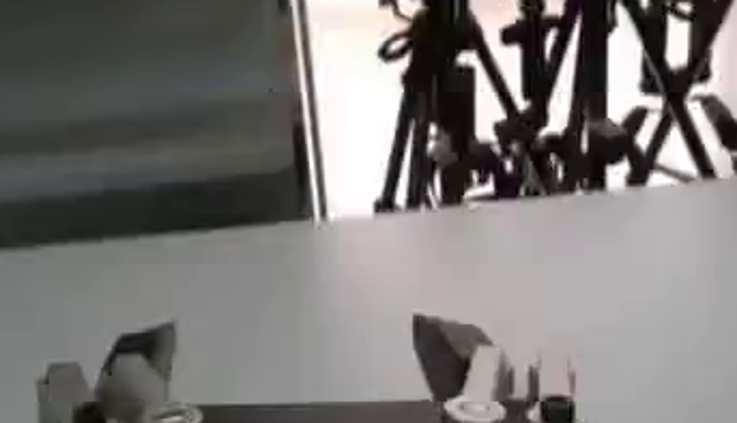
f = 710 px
What's the distance between the point at column 583, row 119 and the point at column 607, row 282 in m?
Answer: 0.80
Which one is closer to the lens, the point at column 607, row 282 or the point at column 712, row 9, in this image?
Answer: point at column 607, row 282
How far is the point at column 89, row 353 from the point at column 690, row 166 in m?
Answer: 1.27
How far are the point at column 392, row 327 and the point at column 108, row 121 from each other in m?
Answer: 1.08
What's the camera depth reading for the point at column 583, row 119 in m?
Answer: 1.22
How far does the camera sit from the point at column 690, row 166 in m?
Answer: 1.41
Less than 0.76 m from the camera: is that where the point at column 108, row 121 is? True or false?
Answer: False
What's the distance to the point at column 89, row 353 from the camera position in m?
Answer: 0.42
